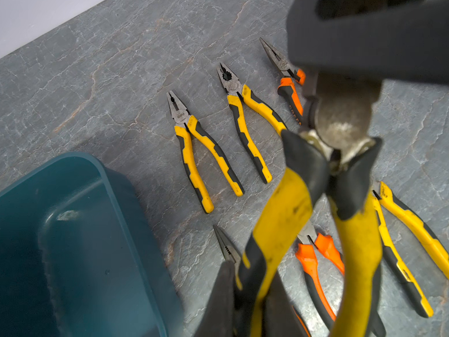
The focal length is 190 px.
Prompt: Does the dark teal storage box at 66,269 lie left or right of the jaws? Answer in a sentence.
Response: Relative to the gripper, the dark teal storage box at 66,269 is on the left.

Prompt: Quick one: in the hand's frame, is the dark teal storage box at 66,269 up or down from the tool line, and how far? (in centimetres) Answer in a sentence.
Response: The up/down offset of the dark teal storage box at 66,269 from the tool axis, in gripper coordinates, is 13.8 centimetres down.

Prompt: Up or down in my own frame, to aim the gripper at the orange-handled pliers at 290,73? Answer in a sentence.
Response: For pointing at the orange-handled pliers at 290,73, the required vertical shift in the gripper's own frame is up.

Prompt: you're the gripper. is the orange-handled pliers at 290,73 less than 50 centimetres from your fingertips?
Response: yes

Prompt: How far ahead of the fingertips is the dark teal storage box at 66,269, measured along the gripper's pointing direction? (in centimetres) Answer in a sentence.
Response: Along the gripper's pointing direction, the dark teal storage box at 66,269 lies ahead of the fingertips by 10.1 centimetres.

